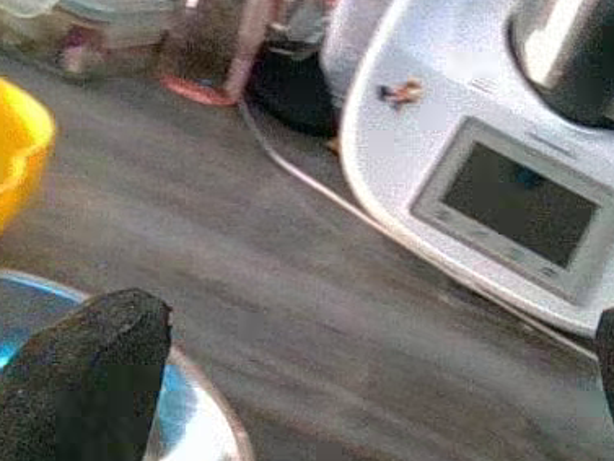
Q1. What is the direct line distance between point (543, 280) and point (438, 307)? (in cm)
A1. about 7 cm

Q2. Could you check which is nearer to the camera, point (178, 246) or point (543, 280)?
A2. point (178, 246)

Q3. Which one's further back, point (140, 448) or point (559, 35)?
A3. point (559, 35)

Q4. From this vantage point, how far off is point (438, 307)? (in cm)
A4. about 40 cm

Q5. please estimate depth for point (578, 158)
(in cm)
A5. about 43 cm

